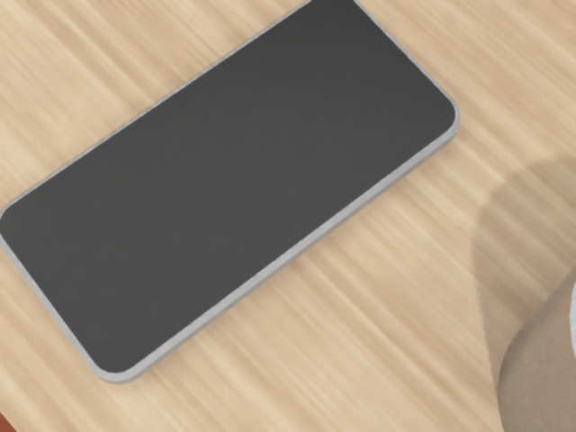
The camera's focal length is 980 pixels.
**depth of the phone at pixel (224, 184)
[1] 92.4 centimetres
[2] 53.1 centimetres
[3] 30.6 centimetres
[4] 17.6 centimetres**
[3]

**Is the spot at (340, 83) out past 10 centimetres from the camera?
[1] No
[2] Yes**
[2]

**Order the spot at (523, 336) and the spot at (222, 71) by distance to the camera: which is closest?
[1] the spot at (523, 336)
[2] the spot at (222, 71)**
[1]

